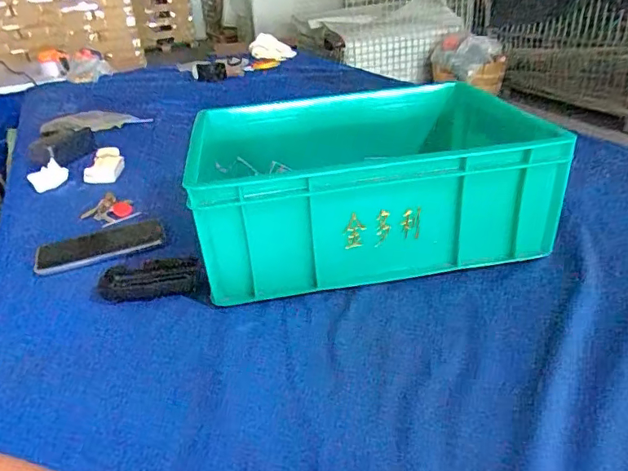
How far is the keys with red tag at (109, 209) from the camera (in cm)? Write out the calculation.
Endpoints: (80, 219), (131, 200)
True span ~ 8.4 cm
Span in the image = sqrt((131 - 80)**2 + (219 - 200)**2) = 54 px
Focal length ~ 500 px
Distance = focal length * true span / span in the image = 500 * 8.4 / 54 = 77.8 cm
